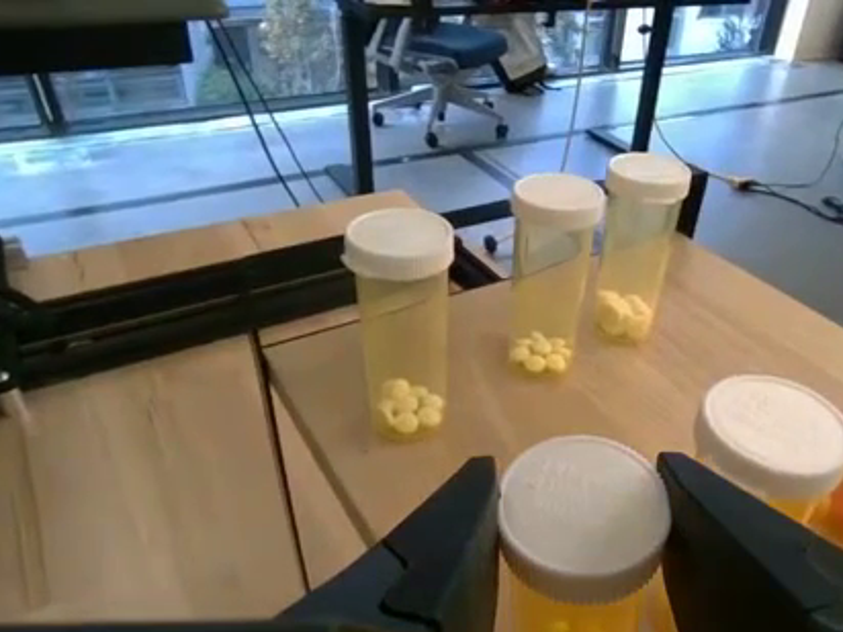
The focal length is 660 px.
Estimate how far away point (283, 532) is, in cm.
33.9
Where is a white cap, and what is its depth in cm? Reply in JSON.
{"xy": [582, 504], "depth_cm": 9.6}
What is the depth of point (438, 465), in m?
0.185
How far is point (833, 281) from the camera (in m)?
2.360
